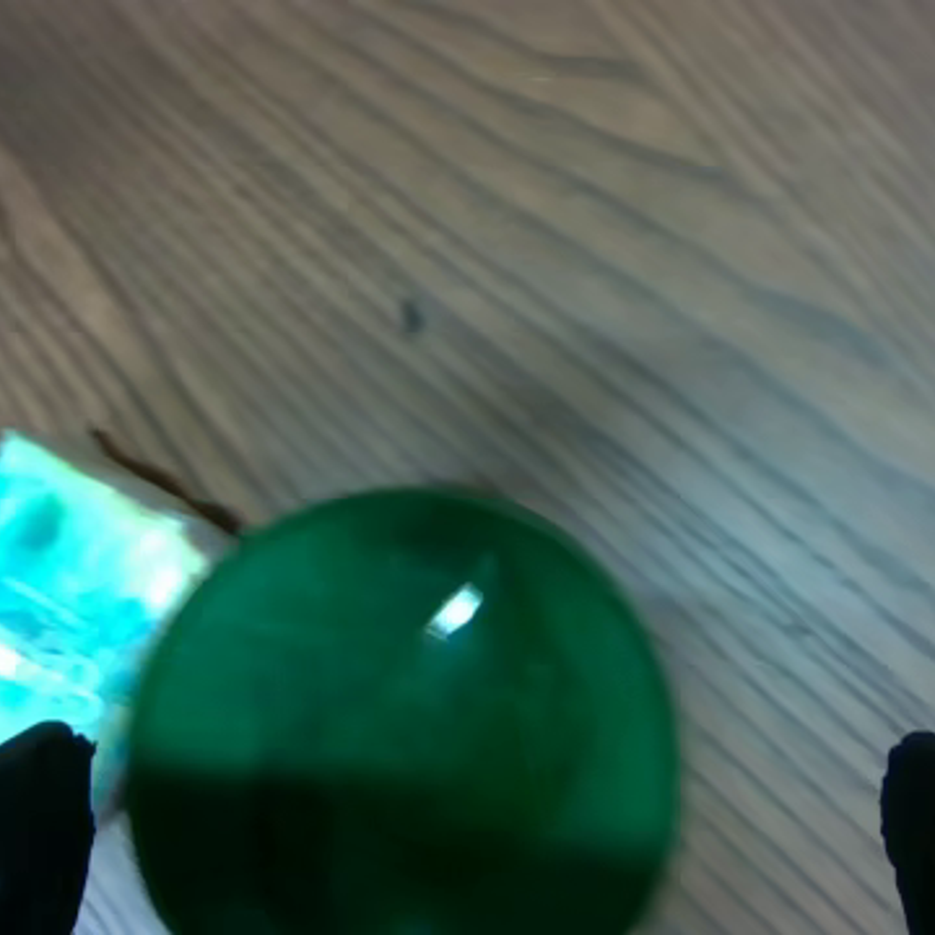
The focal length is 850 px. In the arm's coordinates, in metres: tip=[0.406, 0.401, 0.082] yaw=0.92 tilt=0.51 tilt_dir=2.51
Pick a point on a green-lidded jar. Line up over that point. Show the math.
Green-lidded jar: pixel (401, 770)
Going straight down, the gripper lands at: (505, 768)
Offset right in the picture ≈ -0.012 m
Offset up in the picture ≈ 0.000 m
Picture right, in the arm's axes = (cos(yaw), sin(yaw)) = (cos(0.92), sin(0.92)) = (0.606, 0.796)
Picture up, in the arm's axes = (-sin(yaw), cos(yaw)) = (-0.796, 0.606)
Move = offset right × picture right + offset up × picture up = -0.012 × (0.606, 0.796) + 0.000 × (-0.796, 0.606) = (-0.007, -0.010) m
Target = tip + move = (0.406, 0.401) + (-0.007, -0.010) = (0.399, 0.391) m
Length of the move = √((-0.007)² + (-0.010)²) = 0.012 m
Lined up before the move (within 0.02 m)? 0.012 < 0.02, so yes
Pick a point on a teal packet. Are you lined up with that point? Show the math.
Teal packet: pixel (66, 567)
Going straight down, the gripper lands at: (505, 768)
Offset right in the picture ≈ -0.083 m
Offset up in the picture ≈ 0.020 m
Picture right, in the arm's axes = (cos(yaw), sin(yaw)) = (cos(0.92), sin(0.92)) = (0.606, 0.796)
Picture up, in the arm's axes = (-sin(yaw), cos(yaw)) = (-0.796, 0.606)
Move = offset right × picture right + offset up × picture up = -0.083 × (0.606, 0.796) + 0.020 × (-0.796, 0.606) = (-0.066, -0.054) m
Target = tip + move = (0.406, 0.401) + (-0.066, -0.054) = (0.340, 0.347) m
Length of the move = √((-0.066)² + (-0.054)²) = 0.085 m
Lined up (within 0.02 m)? 0.085 ≥ 0.02, so no
